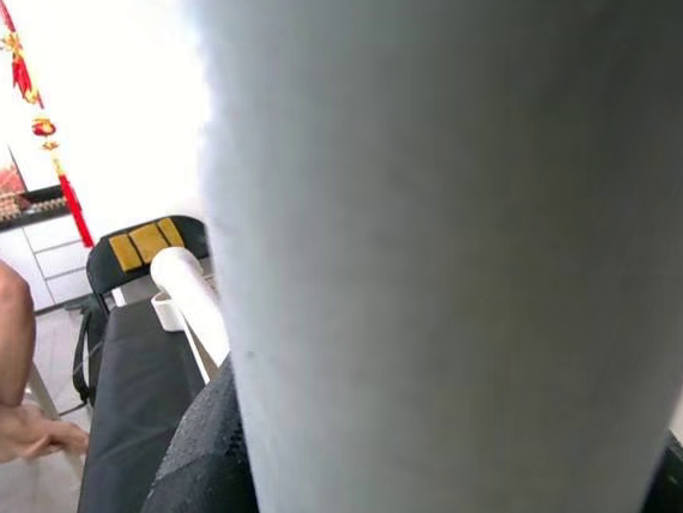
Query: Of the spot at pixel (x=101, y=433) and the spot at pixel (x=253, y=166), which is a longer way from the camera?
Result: spot at pixel (x=101, y=433)
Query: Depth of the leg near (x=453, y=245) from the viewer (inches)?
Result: 1.7
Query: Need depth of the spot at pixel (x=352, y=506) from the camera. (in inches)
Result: 2.3
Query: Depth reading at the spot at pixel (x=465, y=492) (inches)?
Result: 2.1
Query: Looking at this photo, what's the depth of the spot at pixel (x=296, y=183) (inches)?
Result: 1.7
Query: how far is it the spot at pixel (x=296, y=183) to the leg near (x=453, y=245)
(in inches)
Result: 0.6
